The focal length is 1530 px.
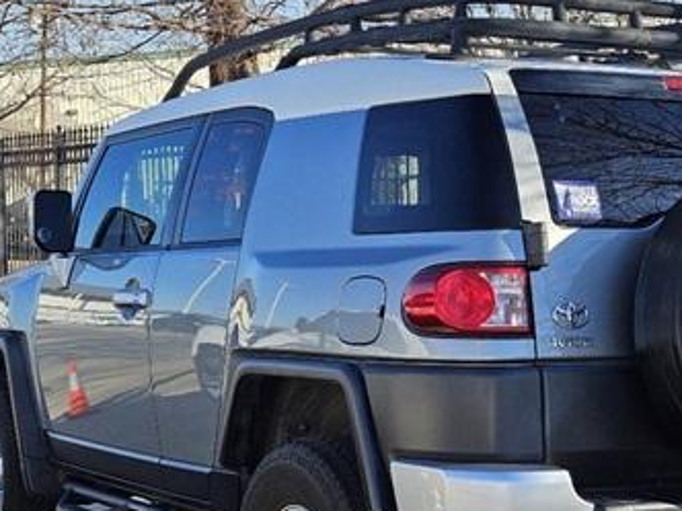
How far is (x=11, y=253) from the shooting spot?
21.4 metres

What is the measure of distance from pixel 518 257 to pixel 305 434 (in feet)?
3.75

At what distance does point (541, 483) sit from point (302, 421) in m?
1.22

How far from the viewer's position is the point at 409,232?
459cm

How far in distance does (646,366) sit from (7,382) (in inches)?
152

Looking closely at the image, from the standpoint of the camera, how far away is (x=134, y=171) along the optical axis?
21.7 ft

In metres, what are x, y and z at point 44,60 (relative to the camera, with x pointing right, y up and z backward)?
(-3.41, 2.24, -18.17)

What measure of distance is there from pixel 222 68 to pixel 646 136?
8.68 meters

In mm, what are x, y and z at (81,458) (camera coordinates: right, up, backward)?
(-1091, -857, -6517)

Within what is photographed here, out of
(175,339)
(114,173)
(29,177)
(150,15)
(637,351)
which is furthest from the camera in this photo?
(29,177)

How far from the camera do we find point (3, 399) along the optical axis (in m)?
7.21

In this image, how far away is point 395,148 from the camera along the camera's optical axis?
4797 millimetres

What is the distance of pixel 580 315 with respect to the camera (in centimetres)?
431

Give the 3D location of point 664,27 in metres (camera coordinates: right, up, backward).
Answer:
(1.24, 0.87, -5.86)

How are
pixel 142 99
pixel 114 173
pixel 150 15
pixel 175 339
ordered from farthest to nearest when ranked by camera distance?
pixel 142 99 > pixel 150 15 > pixel 114 173 > pixel 175 339

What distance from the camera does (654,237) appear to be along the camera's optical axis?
4.38m

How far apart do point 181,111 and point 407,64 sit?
5.30ft

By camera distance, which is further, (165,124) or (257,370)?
(165,124)

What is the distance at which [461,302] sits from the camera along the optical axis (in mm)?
4260

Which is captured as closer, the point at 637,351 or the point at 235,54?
the point at 637,351

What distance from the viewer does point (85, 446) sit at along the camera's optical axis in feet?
21.2

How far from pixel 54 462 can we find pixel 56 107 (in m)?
30.2

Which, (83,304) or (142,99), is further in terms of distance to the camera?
(142,99)
